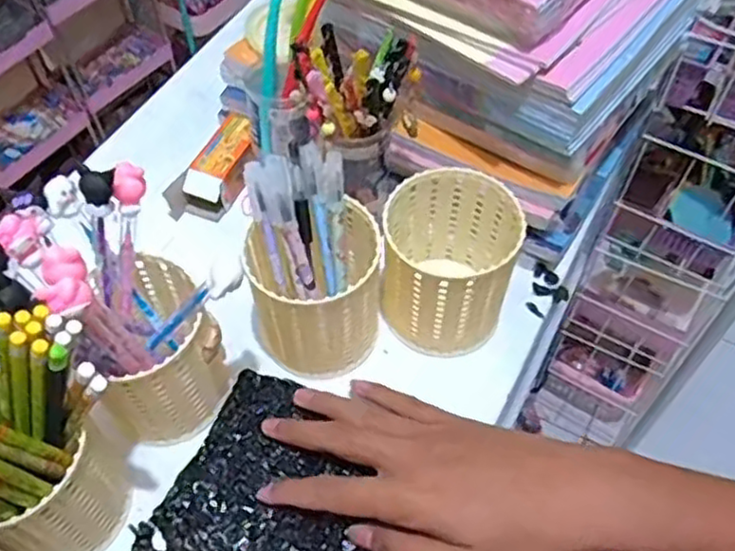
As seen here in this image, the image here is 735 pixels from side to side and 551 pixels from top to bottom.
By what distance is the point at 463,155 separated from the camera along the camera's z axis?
51.0 centimetres

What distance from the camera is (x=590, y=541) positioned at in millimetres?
359

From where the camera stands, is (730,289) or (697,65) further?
(730,289)

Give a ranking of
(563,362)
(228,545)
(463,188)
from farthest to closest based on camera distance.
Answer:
(563,362) > (463,188) > (228,545)

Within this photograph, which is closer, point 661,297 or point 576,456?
point 576,456

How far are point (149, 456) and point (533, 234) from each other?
0.995 ft

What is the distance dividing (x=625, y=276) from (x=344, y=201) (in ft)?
3.387

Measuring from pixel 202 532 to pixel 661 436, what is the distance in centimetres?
189.0

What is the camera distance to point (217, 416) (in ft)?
1.496

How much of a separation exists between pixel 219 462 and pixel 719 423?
1.807 metres

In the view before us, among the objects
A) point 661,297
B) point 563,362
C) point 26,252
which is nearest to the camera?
point 26,252

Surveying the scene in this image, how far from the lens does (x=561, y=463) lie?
37.0cm

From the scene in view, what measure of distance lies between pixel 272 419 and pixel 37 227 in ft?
0.612

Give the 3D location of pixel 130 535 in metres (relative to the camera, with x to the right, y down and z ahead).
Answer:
(-0.143, 0.156, 0.416)

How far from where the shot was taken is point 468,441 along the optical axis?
1.310 feet

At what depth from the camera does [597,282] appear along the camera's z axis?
1.394 metres

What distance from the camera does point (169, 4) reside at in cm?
176.7

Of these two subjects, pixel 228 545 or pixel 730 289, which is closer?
pixel 228 545

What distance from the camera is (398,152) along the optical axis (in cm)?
52.7

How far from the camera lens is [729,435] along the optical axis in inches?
76.01

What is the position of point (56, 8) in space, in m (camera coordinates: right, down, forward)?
(-0.686, -0.590, 1.495)

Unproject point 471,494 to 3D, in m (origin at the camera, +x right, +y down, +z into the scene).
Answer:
(0.054, 0.114, 0.374)

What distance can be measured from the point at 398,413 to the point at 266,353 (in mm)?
109
